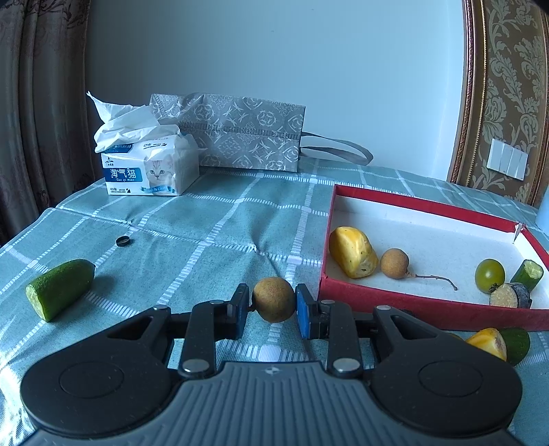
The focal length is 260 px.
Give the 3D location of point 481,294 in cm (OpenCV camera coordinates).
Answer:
(20.8, 6.5, 18.6)

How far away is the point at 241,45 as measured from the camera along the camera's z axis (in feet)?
1.930

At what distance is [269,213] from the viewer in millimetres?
308

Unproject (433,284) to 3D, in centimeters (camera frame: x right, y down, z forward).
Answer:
(15.1, 5.2, 20.2)

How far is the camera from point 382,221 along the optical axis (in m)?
0.303

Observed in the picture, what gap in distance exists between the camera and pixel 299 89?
0.627m

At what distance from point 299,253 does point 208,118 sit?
30.7 centimetres

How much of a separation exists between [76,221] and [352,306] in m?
0.332

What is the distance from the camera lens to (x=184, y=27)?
22.52 inches

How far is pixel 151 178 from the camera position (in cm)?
32.3

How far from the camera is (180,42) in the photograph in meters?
0.598

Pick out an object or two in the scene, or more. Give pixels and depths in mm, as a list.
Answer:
- brown longan [273, 298]: 134 mm
- tabletop [192, 233]: 260 mm
- red box [425, 205]: 296 mm
- patterned grey bag [237, 137]: 421 mm

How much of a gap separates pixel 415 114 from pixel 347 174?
0.363 m

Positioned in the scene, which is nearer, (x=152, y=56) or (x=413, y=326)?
(x=413, y=326)

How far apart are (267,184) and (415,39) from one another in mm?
612

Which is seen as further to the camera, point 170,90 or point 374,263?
point 170,90

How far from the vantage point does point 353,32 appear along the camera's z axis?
51.5 centimetres

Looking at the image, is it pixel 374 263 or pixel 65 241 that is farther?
pixel 65 241
